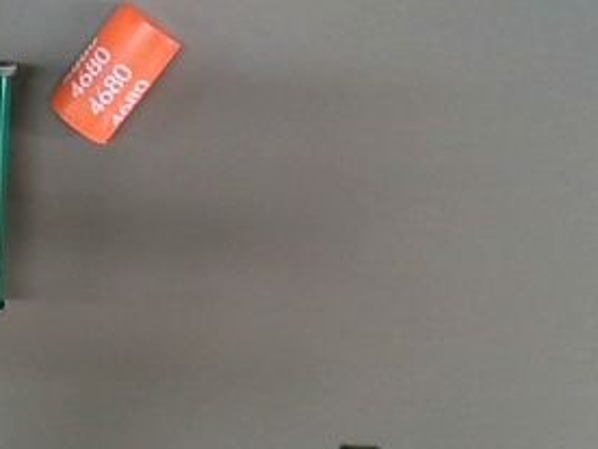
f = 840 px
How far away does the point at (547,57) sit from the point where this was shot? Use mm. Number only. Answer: 597
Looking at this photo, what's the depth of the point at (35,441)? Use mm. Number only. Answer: 621
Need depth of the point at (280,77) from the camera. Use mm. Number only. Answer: 563
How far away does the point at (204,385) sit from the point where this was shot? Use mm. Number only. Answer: 633
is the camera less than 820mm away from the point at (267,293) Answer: yes
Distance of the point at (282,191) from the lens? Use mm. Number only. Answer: 591
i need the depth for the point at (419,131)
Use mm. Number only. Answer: 596
